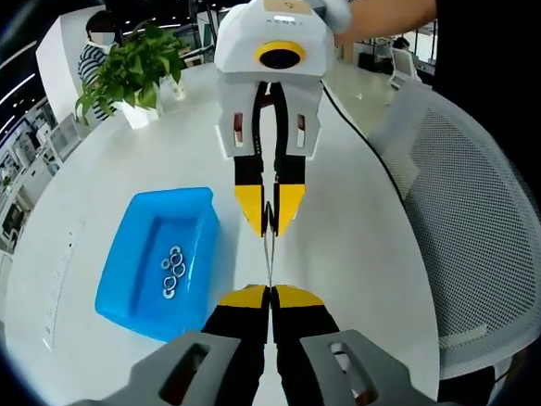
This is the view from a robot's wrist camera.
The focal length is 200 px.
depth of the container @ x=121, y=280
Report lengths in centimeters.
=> 17.0 cm.
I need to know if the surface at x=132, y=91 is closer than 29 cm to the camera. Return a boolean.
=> False
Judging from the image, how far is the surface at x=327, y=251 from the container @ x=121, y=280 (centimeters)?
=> 24.7 cm.
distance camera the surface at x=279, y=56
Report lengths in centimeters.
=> 8.3 cm.
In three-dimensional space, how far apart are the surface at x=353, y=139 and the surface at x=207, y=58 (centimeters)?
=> 226.7 cm.
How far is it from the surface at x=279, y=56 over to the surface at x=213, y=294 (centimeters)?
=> 21.4 cm.
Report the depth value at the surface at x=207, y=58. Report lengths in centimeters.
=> 173.6 cm.
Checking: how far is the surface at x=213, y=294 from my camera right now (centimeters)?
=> 18.6 cm.
